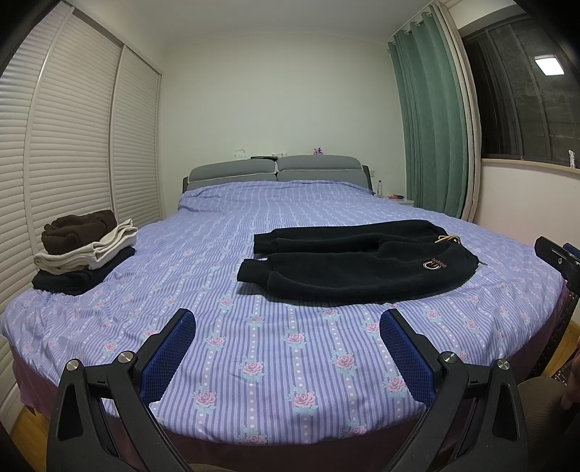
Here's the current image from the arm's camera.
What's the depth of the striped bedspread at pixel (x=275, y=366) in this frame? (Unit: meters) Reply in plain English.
The range from the camera to the striped bedspread at pixel (x=275, y=366) is 0.232 meters.

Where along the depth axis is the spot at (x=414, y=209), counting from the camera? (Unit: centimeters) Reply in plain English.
Seen from the camera, the spot at (x=414, y=209) lies at a depth of 112.3 centimeters.

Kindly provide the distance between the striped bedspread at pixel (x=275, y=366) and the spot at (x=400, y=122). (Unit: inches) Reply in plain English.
Measured point to point, the striped bedspread at pixel (x=275, y=366) and the spot at (x=400, y=122) are 117.5 inches apart.

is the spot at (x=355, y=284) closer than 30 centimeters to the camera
No.

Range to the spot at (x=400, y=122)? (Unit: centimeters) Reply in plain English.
The distance from the camera to the spot at (x=400, y=122) is 221.8 centimeters.

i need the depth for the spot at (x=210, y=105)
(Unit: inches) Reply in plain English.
From the viewpoint of this photo, the spot at (x=210, y=105) is 84.2 inches away.

